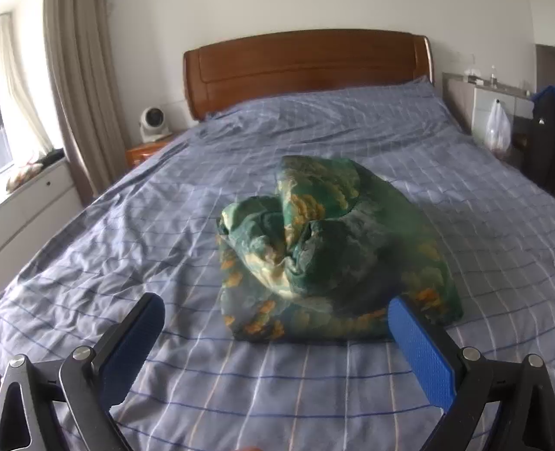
So how far away from us is the spot at (405, 135) in this picture?
A) 109cm
B) 288cm
C) 67cm
D) 177cm
A)
Between the spot at (57, 139) and the spot at (222, 358), which is further from where the shot was taken?
A) the spot at (222, 358)
B) the spot at (57, 139)
B)
What's the spatial distance between the spot at (57, 139) and the spot at (57, 110)?
A) 15cm
B) 55cm
C) 29cm
D) 8cm
C)
Which is closest to the camera between the spot at (57, 110) and the spot at (379, 255)?
A) the spot at (379, 255)
B) the spot at (57, 110)
A)
Quick one: depth of the spot at (261, 223)?
A) 21cm
B) 36cm
C) 61cm
B)
What distance separates the spot at (332, 17) from the camera?
A) 155cm
B) 283cm
C) 85cm
A)
how far away is the spot at (405, 135) from the spot at (379, 255)
A) 72cm
B) 107cm
B)
